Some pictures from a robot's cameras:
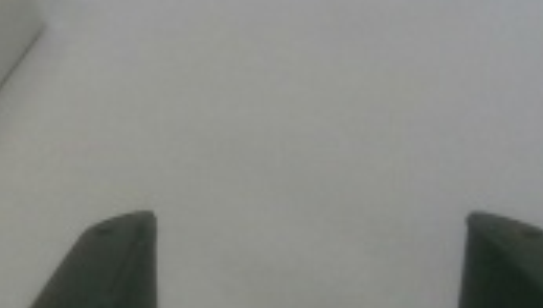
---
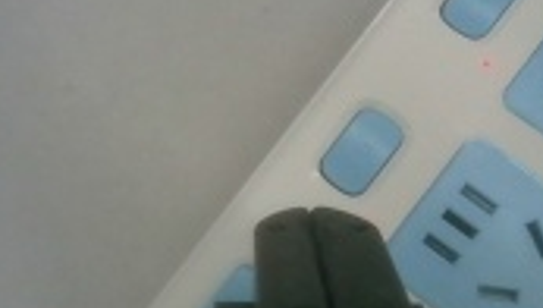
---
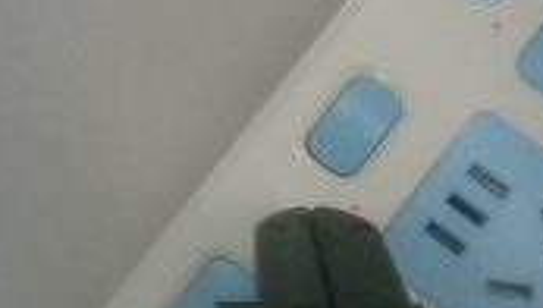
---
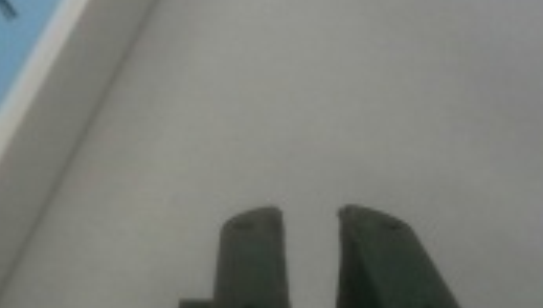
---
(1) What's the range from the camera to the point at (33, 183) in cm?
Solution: about 14.7 cm
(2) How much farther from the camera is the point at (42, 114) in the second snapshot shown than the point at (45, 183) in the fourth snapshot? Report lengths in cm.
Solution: 3.2 cm
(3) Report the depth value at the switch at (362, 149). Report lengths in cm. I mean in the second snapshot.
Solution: about 14.5 cm
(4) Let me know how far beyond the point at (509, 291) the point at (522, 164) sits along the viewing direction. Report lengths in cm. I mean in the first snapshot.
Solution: about 11.2 cm
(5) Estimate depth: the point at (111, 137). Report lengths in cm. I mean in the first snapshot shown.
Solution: about 21.7 cm
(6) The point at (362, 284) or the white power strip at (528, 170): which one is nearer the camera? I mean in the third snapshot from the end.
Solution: the point at (362, 284)
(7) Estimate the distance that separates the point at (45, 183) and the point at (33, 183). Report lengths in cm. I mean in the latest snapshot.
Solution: about 0.5 cm
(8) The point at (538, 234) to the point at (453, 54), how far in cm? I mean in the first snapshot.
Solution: about 14.8 cm
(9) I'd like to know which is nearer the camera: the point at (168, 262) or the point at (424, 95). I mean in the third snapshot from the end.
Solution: the point at (424, 95)
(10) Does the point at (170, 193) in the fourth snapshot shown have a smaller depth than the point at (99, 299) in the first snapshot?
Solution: no
